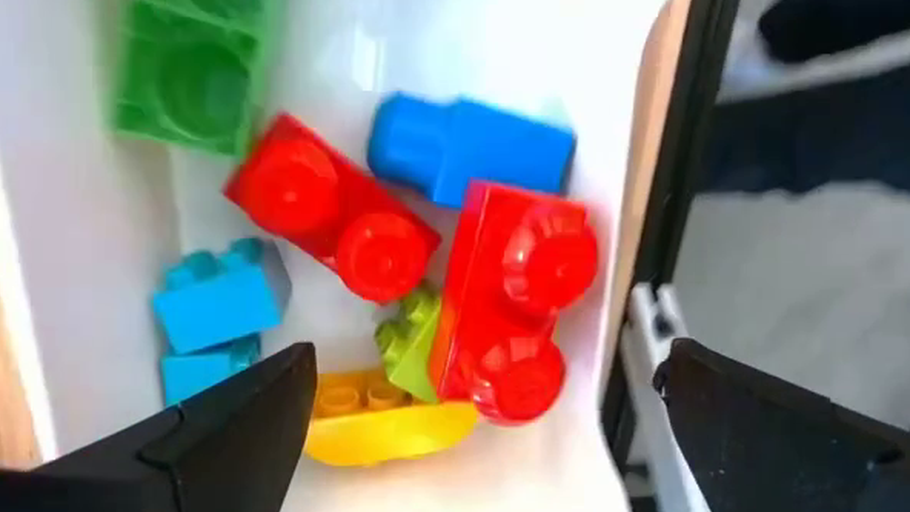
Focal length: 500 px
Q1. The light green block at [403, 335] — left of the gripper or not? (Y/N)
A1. Y

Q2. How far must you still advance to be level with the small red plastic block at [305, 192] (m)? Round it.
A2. 0.04 m

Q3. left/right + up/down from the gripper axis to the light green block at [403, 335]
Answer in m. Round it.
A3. Left 0.02 m / down 0.02 m

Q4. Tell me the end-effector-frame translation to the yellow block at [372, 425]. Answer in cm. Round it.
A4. Left 3 cm / down 5 cm / forward 4 cm

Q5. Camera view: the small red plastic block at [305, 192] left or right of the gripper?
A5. Left

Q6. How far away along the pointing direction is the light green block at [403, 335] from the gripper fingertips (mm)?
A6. 51 mm

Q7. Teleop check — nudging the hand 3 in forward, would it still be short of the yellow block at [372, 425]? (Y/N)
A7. N

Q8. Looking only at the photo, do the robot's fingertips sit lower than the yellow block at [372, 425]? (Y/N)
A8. N

